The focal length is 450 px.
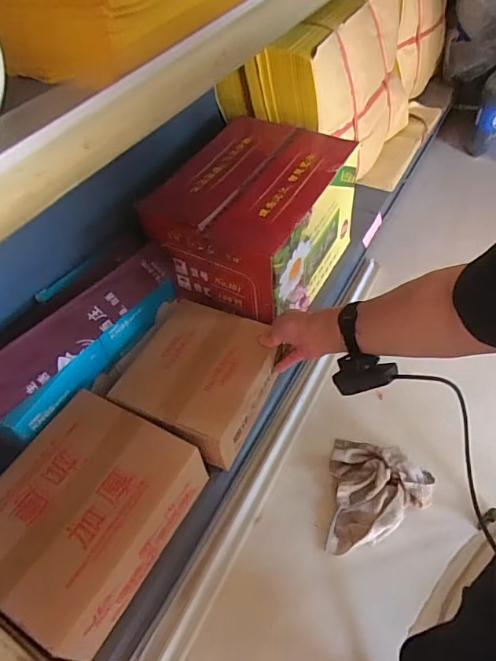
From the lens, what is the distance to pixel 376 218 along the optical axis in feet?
2.951

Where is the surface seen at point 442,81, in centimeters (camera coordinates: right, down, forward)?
(44.8, -57.2, 102.2)

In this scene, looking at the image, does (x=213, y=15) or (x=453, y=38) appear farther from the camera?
(x=453, y=38)

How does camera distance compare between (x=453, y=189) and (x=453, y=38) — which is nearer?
(x=453, y=38)

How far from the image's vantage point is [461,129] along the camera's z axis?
1145 millimetres

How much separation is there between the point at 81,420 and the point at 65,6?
44.4cm

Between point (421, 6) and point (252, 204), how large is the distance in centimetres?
57.3

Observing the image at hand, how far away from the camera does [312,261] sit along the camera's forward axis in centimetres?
72.6

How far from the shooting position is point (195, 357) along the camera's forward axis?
64.4 centimetres

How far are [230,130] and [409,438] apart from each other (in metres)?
0.588

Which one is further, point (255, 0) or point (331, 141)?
point (331, 141)

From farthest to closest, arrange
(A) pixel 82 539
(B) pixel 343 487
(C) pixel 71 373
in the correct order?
(B) pixel 343 487, (C) pixel 71 373, (A) pixel 82 539

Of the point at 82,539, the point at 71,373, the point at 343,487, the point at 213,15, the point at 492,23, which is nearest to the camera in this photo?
the point at 213,15

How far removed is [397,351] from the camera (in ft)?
1.514

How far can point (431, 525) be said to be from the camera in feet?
2.191

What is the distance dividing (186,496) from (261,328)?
9.84 inches

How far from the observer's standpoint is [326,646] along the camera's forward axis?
1.988 ft

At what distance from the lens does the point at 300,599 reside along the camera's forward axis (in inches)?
25.18

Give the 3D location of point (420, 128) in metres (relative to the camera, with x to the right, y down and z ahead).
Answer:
(0.375, -0.437, 0.966)

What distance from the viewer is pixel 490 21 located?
858mm

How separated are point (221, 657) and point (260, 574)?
111 mm

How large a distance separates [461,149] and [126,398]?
3.343ft

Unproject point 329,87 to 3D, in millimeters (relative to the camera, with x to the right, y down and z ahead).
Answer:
(134, -393, 728)
